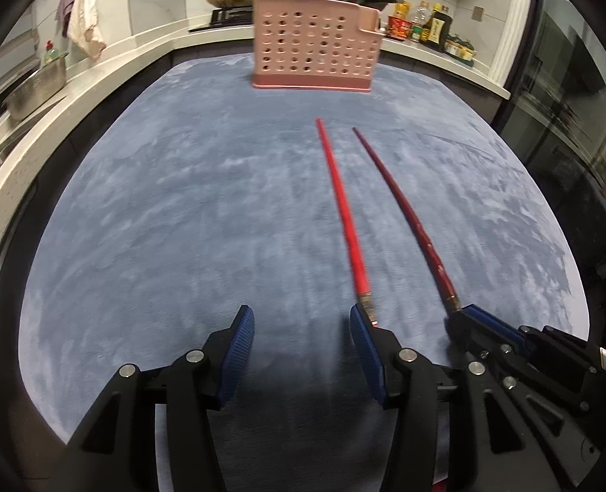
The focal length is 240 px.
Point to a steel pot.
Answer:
(36, 89)

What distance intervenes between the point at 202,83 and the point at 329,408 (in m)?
0.44

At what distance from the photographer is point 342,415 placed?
4.15 inches

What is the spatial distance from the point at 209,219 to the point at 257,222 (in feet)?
0.12

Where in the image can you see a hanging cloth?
(85, 26)

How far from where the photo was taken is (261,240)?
0.16 m

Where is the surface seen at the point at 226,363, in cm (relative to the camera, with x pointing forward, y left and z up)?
(7.6, 2.7, -4.2)

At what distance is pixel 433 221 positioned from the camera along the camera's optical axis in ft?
0.60

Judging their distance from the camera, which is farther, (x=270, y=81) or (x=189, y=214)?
(x=270, y=81)

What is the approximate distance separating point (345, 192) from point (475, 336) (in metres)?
0.14

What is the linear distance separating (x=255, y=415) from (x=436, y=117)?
0.43 meters

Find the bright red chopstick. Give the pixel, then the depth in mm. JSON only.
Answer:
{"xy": [343, 210], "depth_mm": 174}

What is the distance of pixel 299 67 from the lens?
0.890ft

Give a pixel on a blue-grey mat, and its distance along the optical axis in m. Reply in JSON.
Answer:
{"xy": [181, 210], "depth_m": 0.167}

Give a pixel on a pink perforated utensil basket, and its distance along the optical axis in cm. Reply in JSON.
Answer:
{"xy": [313, 42], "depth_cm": 23.8}

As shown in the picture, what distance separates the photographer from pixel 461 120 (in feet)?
1.06

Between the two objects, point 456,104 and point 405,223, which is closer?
point 405,223

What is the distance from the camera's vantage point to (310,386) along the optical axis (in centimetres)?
11.4

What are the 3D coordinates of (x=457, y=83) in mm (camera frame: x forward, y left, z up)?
(636, -605, 631)

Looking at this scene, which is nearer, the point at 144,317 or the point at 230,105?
the point at 144,317

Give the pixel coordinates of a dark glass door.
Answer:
(567,108)

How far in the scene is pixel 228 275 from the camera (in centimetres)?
14.4

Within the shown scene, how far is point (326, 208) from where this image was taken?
0.18 meters
